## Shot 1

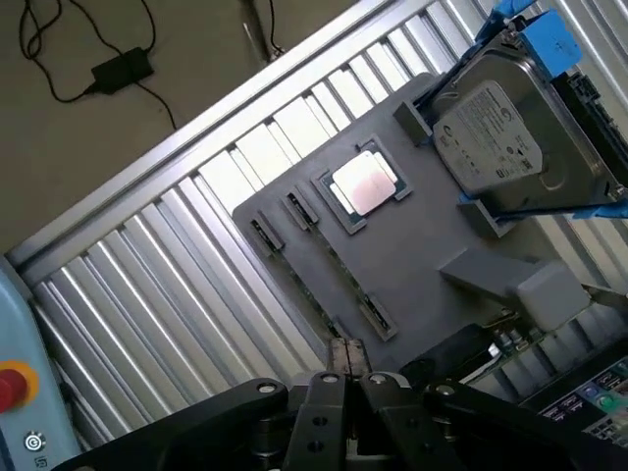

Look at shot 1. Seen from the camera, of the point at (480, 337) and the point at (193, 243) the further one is the point at (193, 243).
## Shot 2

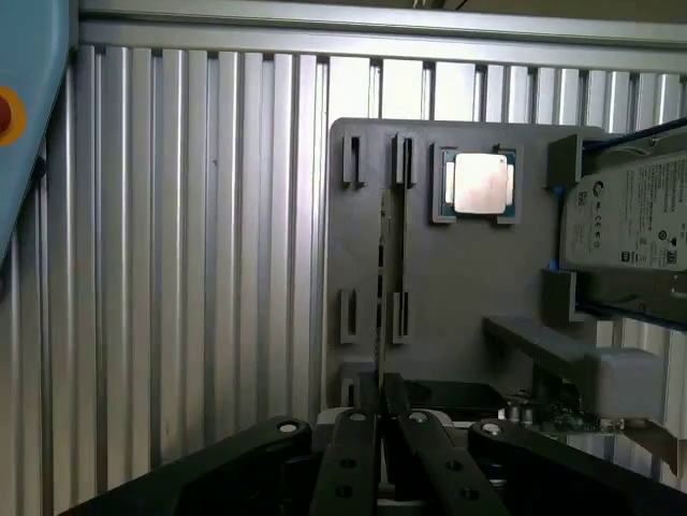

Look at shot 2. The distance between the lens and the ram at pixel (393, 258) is 310 millimeters.
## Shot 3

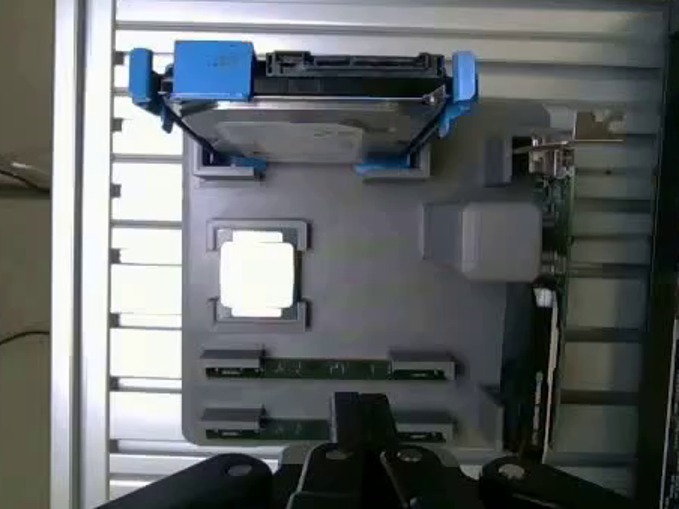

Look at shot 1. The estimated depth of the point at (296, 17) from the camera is 1160 millimeters.
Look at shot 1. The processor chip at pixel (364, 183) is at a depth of 311 millimeters.
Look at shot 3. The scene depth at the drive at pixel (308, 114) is 213 millimeters.
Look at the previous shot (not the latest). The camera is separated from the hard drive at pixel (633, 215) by 239 millimeters.
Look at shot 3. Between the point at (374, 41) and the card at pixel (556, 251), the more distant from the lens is the point at (374, 41).
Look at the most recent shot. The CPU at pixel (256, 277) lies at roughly 337 millimeters from the camera.
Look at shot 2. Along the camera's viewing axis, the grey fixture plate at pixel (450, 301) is 314 millimeters out.
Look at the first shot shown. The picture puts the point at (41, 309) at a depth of 338 millimeters.
